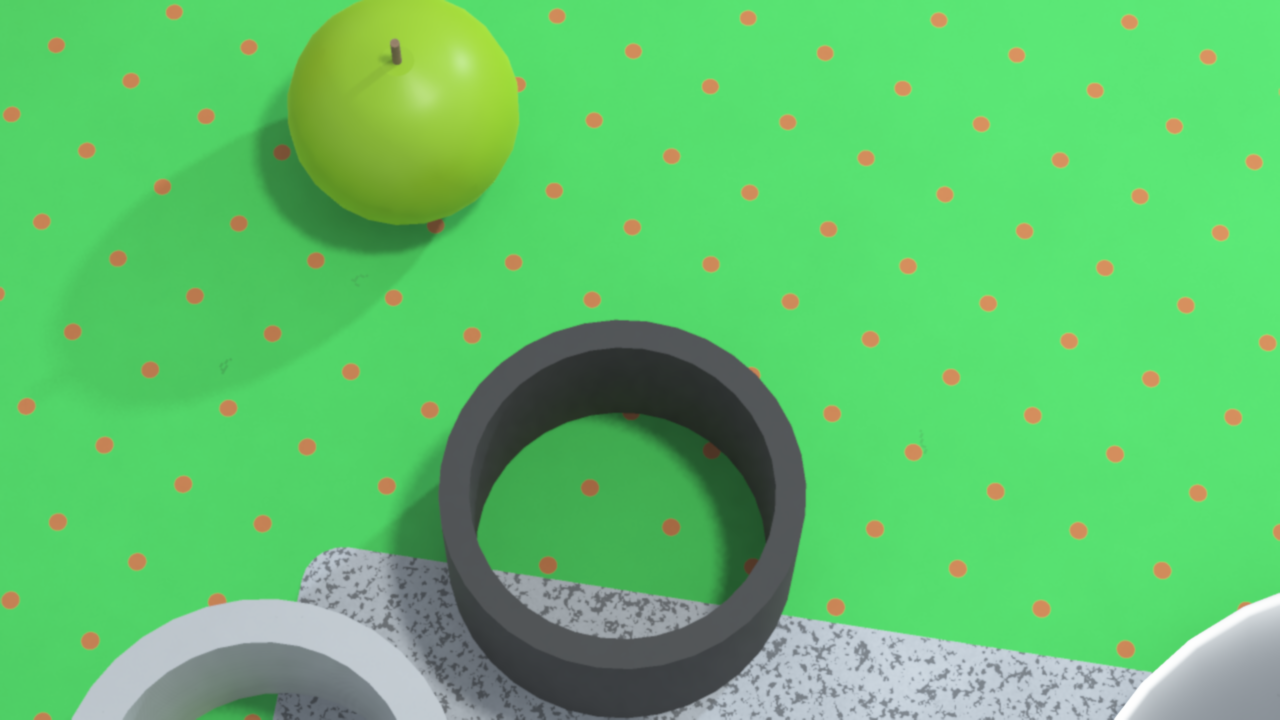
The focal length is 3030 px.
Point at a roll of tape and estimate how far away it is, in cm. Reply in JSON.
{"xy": [631, 385], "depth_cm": 78.7}
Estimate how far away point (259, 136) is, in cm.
83.5
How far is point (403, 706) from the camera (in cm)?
72.8
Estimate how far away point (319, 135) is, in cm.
78.6
